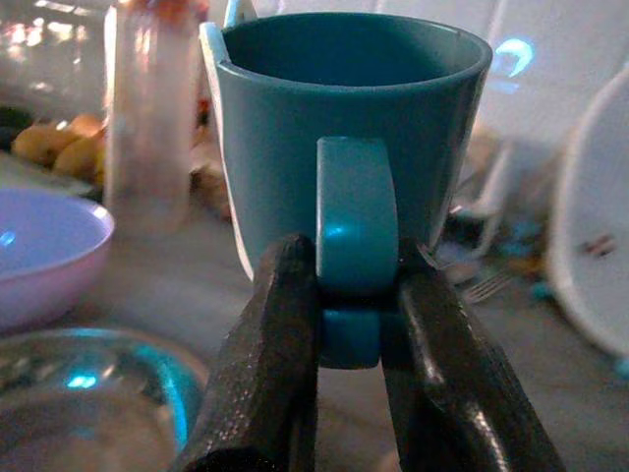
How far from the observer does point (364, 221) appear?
0.073 m

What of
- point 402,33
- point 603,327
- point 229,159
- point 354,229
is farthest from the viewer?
point 603,327

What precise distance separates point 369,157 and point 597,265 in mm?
320

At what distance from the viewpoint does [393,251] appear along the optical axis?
73mm

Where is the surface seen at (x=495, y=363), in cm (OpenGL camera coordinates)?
(2.7, -2.0, -5.9)

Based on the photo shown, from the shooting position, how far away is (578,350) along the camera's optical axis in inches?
13.00

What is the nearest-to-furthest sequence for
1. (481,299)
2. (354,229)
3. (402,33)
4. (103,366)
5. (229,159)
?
1. (354,229)
2. (229,159)
3. (402,33)
4. (103,366)
5. (481,299)

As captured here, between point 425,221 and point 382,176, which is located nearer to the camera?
point 382,176

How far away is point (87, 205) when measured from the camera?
0.279 meters

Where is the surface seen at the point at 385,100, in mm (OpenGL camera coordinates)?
(16, 29, -89)

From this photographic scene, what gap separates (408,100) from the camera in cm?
9.0

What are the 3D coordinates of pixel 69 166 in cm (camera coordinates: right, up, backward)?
(-29.6, 7.7, -48.5)

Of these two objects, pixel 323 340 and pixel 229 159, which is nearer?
pixel 323 340

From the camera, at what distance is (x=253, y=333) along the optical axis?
62 mm

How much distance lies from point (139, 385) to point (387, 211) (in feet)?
0.563

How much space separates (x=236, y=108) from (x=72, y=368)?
0.166 meters

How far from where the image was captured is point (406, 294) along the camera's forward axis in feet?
0.237

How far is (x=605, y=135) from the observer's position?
0.355 metres

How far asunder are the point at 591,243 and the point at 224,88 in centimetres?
34.1

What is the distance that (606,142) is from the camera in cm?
35.5

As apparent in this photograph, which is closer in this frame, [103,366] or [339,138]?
[339,138]

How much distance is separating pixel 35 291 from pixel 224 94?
0.177m

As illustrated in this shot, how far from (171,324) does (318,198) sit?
213 mm
